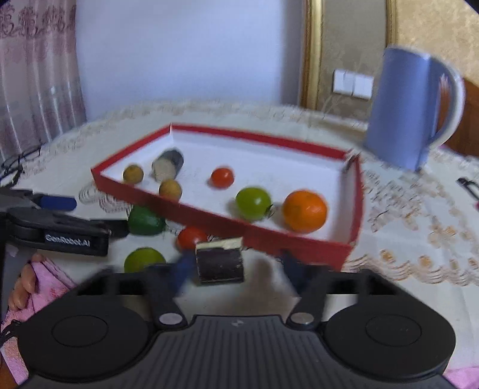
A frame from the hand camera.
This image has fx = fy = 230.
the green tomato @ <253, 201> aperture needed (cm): 3
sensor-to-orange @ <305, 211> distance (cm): 19
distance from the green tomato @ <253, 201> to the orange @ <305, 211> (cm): 5
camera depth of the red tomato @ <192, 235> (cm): 18
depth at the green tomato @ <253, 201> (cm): 20
